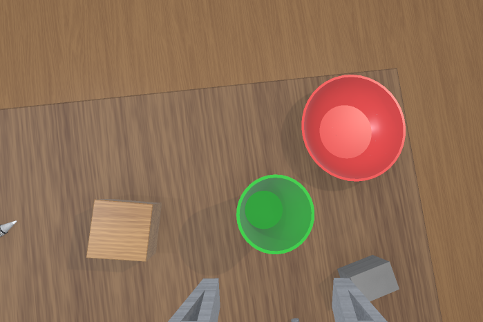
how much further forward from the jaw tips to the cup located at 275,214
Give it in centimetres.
31.5 cm

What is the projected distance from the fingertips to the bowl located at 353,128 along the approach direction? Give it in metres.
0.373 m

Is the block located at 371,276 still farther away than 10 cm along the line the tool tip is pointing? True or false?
True

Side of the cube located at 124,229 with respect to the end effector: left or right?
Left

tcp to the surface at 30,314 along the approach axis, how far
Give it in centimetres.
24.2 cm

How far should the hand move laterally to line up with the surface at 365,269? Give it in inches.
Right 4.3 in

